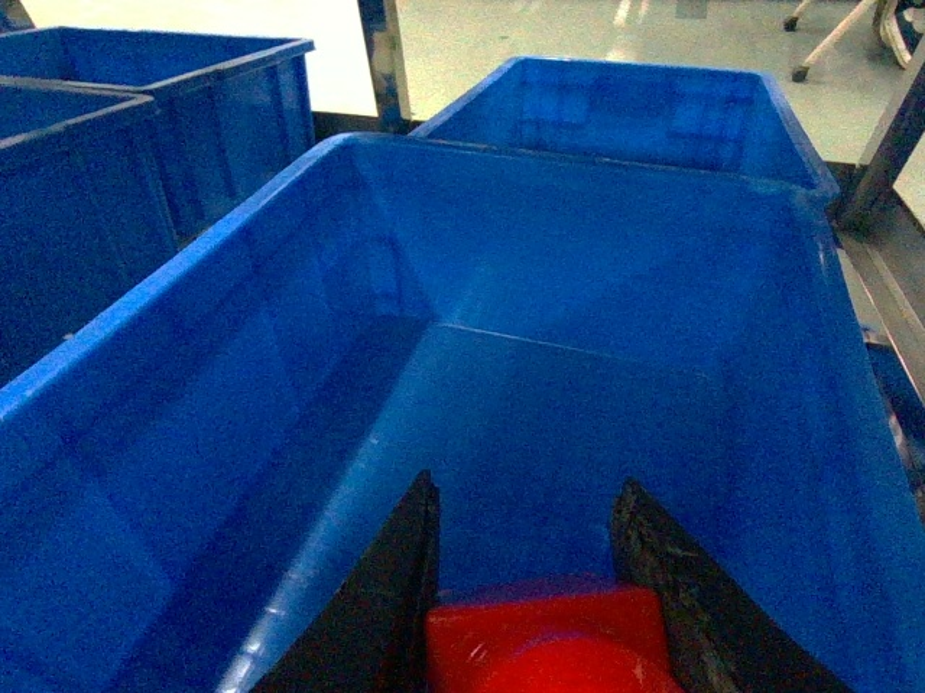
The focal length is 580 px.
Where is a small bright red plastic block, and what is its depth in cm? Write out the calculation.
Position in the image: (542, 643)
Opposite edges: (427, 639), (665, 639)
Apparent size = 665 - 427 = 238 px
Real size ≈ 3.1 cm
Depth = focal length * real size / apparent size = 580 * 3.1 / 238 = 7.6 cm
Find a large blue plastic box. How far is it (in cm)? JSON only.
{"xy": [129, 360], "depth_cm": 25.9}
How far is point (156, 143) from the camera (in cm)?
60.3
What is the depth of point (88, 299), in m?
0.547
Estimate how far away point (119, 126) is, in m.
0.533
